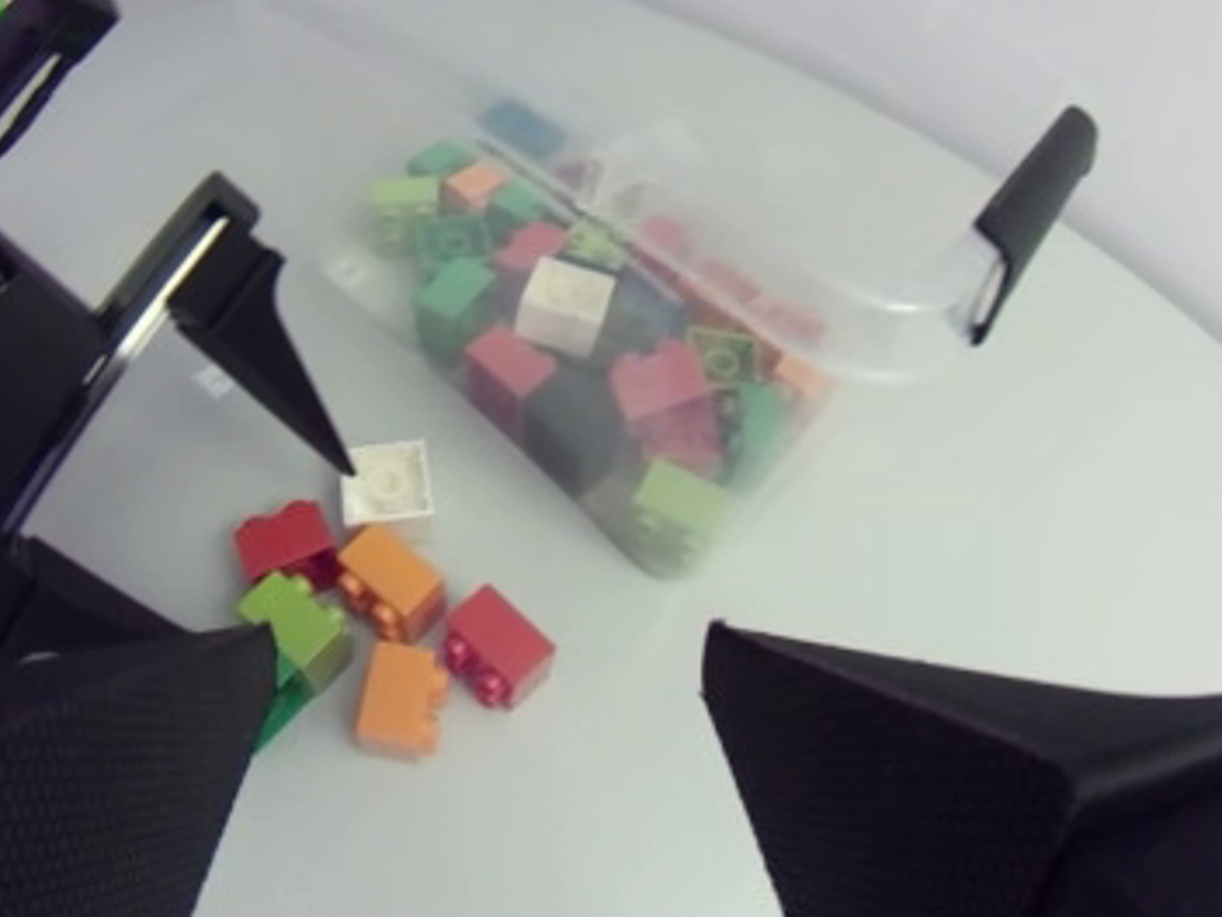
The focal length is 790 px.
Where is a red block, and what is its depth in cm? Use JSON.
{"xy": [498, 651], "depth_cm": 23.8}
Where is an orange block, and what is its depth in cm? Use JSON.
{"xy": [404, 686], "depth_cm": 23.1}
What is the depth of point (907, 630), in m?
0.28
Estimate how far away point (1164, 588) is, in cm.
28.3
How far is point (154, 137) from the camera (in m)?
0.44
